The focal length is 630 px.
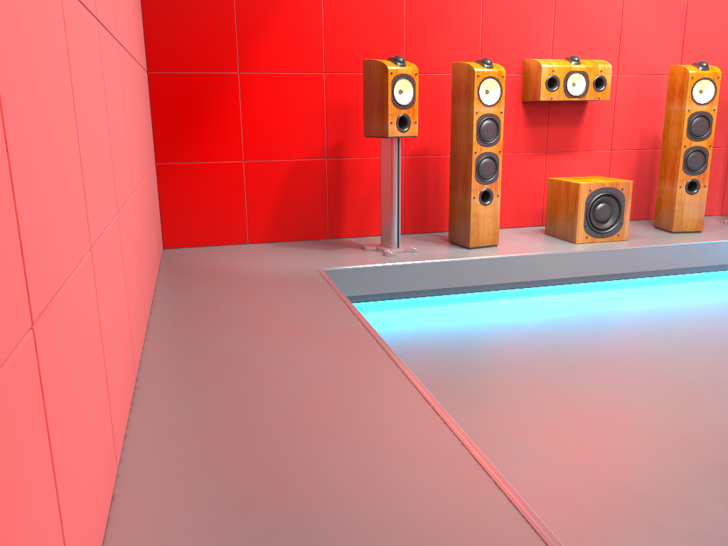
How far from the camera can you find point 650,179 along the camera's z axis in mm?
4489

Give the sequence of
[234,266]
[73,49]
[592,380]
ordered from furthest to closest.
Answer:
1. [234,266]
2. [592,380]
3. [73,49]

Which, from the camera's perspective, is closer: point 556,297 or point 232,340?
point 232,340

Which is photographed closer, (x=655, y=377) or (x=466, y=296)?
(x=655, y=377)

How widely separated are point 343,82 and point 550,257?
1.59 m

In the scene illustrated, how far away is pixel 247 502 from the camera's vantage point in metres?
1.27

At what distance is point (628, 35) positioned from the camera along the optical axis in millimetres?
4189

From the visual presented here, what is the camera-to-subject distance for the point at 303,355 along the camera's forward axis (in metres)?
2.05

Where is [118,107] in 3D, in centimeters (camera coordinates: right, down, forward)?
(-75, -51, 194)

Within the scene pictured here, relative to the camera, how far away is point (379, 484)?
133 centimetres

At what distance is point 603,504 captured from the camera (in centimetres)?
167

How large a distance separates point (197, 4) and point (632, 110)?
114 inches

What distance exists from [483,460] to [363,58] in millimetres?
2923

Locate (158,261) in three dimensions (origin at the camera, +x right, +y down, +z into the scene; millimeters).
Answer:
(-1050, -60, 3217)

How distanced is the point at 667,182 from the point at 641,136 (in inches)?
19.6

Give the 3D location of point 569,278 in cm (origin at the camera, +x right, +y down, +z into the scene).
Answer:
(124, 3, 381)

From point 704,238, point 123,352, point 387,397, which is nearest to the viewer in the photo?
point 123,352

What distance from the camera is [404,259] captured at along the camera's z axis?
3.40 meters

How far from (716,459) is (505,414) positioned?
638mm

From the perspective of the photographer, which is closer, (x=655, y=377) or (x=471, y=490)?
(x=471, y=490)

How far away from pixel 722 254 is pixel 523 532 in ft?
10.8

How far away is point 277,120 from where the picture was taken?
3726 mm

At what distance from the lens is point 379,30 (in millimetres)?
3758
